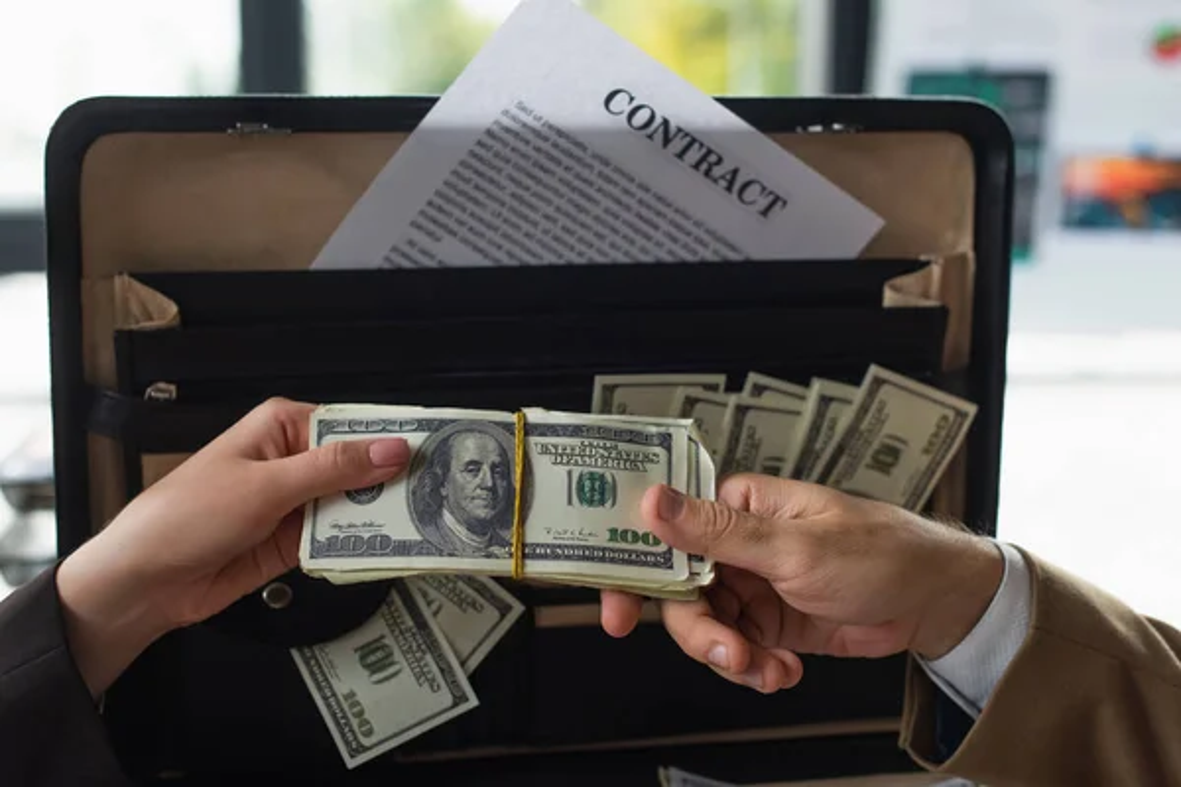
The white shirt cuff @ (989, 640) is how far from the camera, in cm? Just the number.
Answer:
68.8
